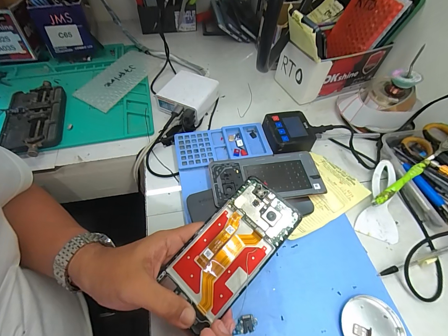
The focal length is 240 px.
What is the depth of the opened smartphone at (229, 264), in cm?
25.7
